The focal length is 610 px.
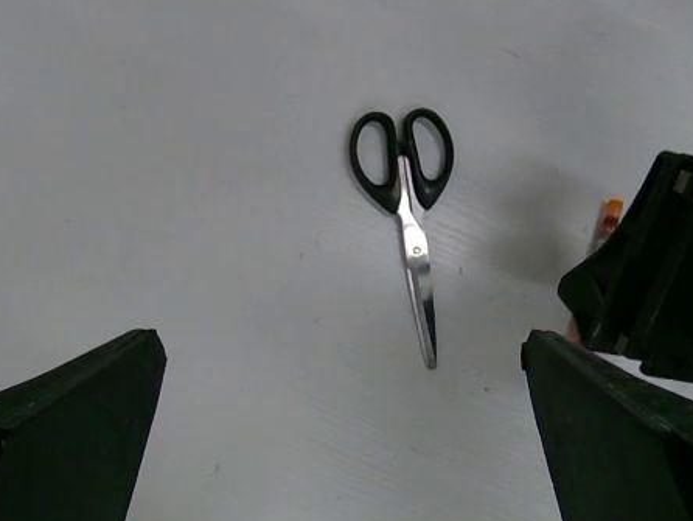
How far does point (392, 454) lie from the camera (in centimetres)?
35.0

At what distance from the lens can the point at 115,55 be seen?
1.164ft

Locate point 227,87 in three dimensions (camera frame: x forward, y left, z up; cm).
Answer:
(36.2, 7.0, 10.1)

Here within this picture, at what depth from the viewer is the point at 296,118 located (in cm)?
36.5

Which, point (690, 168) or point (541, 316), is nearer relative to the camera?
point (690, 168)

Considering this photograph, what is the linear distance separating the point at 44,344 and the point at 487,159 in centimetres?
27.8

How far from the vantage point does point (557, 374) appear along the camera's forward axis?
0.127 meters

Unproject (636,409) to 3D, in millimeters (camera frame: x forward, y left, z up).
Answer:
(91, -44, -23)

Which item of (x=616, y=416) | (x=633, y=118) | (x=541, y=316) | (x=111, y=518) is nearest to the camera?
(x=616, y=416)

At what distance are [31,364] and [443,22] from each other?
315 millimetres

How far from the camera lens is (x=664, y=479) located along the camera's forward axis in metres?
0.081

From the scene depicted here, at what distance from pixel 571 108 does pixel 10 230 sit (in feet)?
1.131

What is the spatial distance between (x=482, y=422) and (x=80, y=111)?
294 millimetres

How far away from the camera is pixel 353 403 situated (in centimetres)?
35.0

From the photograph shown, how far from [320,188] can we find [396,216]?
0.048 metres

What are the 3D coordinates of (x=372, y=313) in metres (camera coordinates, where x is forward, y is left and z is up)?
(0.358, -0.015, -0.031)

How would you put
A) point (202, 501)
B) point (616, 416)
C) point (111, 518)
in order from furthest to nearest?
point (202, 501), point (111, 518), point (616, 416)

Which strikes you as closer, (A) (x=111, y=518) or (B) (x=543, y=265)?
(A) (x=111, y=518)

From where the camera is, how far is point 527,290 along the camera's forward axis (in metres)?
0.374

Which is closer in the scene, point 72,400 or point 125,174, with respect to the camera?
point 72,400

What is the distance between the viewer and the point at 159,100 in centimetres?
35.5

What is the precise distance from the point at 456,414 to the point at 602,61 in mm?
251

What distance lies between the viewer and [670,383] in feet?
1.240
